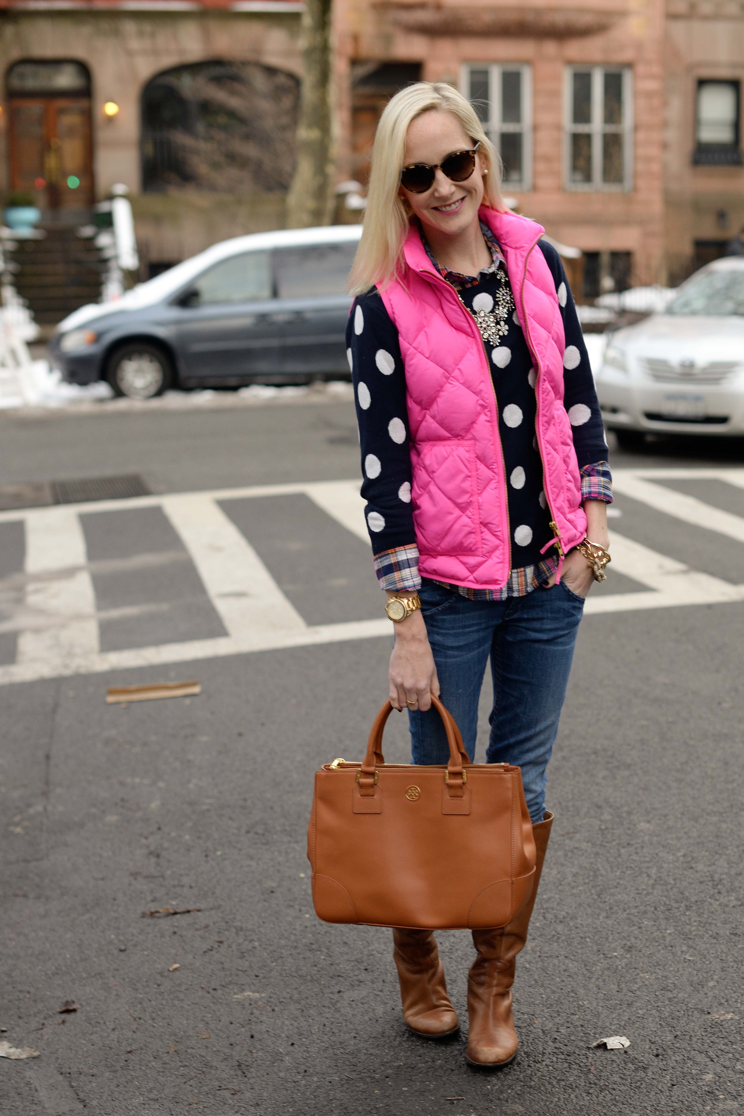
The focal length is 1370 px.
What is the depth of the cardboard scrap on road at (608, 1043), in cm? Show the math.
Edges: (591, 1045), (629, 1041)
Physical size ~ 8.7 cm
Apparent size = sqrt((629 - 591)**2 + (1045 - 1041)**2) = 38 px
Depth = focal length * physical size / apparent size = 1370 * 8.7 / 38 = 313.7 cm
